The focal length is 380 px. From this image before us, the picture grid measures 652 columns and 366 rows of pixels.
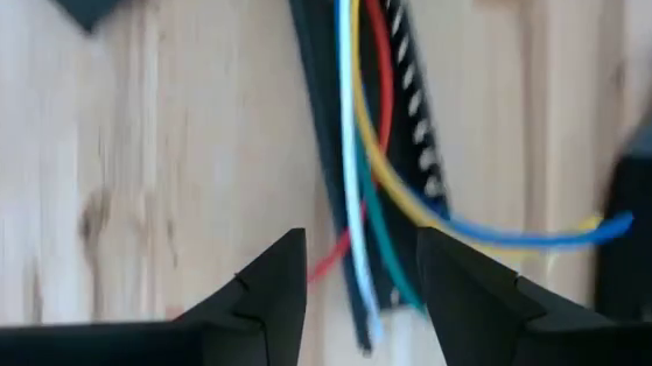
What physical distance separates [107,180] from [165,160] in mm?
33

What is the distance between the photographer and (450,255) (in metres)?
0.085

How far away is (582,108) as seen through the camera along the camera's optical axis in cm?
20.9

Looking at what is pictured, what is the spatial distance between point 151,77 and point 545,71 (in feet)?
0.718

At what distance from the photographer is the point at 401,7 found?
0.202m

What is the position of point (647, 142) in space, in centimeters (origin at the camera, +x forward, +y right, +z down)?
(20.1, 17.5, -2.2)

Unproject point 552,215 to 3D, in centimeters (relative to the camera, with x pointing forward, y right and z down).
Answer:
(20.8, 12.6, 1.8)

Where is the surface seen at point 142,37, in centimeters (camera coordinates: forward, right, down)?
(20.8, -10.0, -8.0)

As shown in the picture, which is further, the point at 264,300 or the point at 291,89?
the point at 291,89

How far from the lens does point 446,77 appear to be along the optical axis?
209 millimetres

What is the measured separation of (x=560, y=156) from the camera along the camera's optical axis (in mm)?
209

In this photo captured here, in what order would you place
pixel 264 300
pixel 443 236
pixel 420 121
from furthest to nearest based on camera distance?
pixel 420 121, pixel 443 236, pixel 264 300

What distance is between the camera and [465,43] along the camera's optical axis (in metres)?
0.209

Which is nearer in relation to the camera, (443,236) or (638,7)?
(443,236)

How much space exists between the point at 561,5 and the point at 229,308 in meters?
0.242

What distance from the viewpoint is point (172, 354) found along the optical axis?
0.115 feet

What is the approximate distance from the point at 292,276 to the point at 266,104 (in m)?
0.146

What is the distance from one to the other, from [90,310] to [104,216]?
2.00 inches

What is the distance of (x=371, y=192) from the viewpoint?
19.2cm

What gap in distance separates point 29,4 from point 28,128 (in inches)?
2.68

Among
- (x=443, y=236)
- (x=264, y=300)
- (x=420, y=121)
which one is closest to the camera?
(x=264, y=300)

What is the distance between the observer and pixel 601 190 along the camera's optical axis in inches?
8.19

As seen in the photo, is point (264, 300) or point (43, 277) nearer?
point (264, 300)
